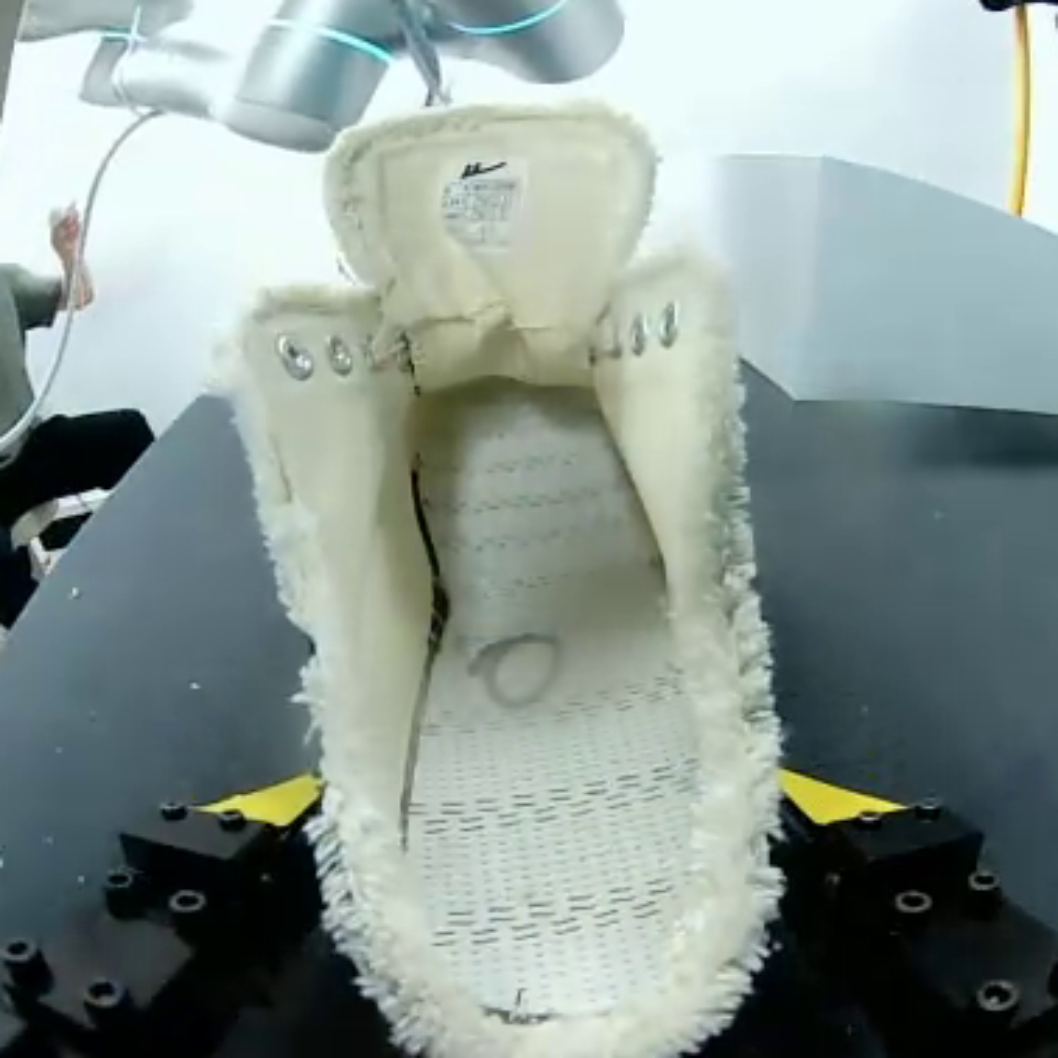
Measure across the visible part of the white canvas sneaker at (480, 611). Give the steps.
Actual size ~ 6.9 cm
Endpoints: (314, 644), (751, 559)
Size in pixels = sqrt((751 - 314)**2 + (644 - 559)**2) = 445 px
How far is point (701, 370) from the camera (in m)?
0.096
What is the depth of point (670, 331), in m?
0.114
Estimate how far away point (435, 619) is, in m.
0.156
